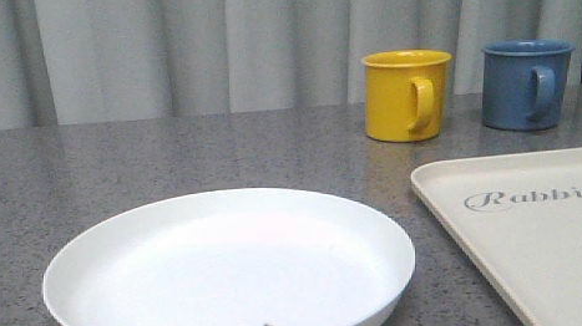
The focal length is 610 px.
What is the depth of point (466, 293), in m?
0.298
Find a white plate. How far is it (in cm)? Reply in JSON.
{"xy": [180, 276], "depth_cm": 33.5}
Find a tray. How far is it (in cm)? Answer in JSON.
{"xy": [557, 224], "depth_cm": 35.1}
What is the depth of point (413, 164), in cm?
48.8
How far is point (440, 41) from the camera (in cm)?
69.8
